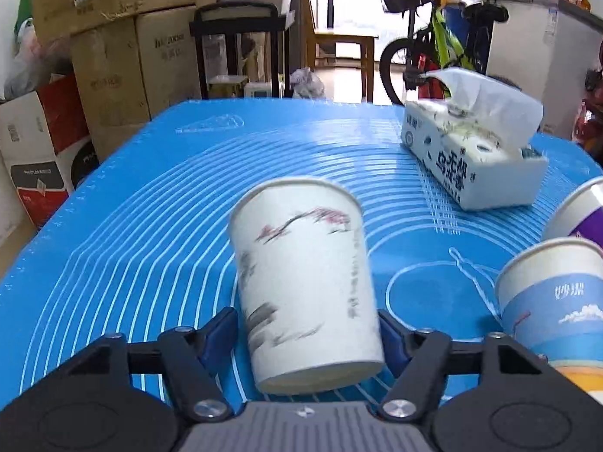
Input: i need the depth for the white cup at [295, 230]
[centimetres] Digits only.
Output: 12.5
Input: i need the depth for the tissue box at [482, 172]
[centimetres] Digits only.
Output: 21.0
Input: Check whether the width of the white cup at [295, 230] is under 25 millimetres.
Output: Nope.
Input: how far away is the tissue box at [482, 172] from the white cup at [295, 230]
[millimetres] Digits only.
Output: 165
